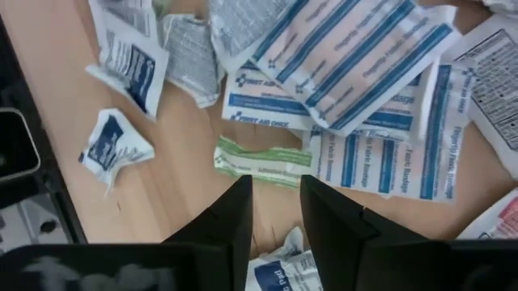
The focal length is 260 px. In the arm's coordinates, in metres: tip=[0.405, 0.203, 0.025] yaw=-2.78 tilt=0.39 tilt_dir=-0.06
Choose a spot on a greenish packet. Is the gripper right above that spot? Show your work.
Greenish packet: at (261, 160)
Going straight down, the gripper lands at: (294, 174)
Error right in the picture ≈ -0.018 m
Error up in the picture ≈ 0.004 m
Picture right, in the arm's axes = (cos(yaw), sin(yaw)) = (cos(-2.78), sin(-2.78)) = (-0.935, -0.354)
Picture up, in the arm's axes = (-sin(yaw), cos(yaw)) = (0.354, -0.935)
Move = error right × picture right + error up × picture up = -0.018 × (-0.935, -0.354) + 0.004 × (0.354, -0.935) = (0.018, 0.003) m
New position = tip + move = (0.405, 0.203) + (0.018, 0.003) = (0.423, 0.206) m
Distance to move = √(0.018² + 0.003²) = 0.018 m
Lined up (within 0.02 m)? 0.018 < 0.02, so yes
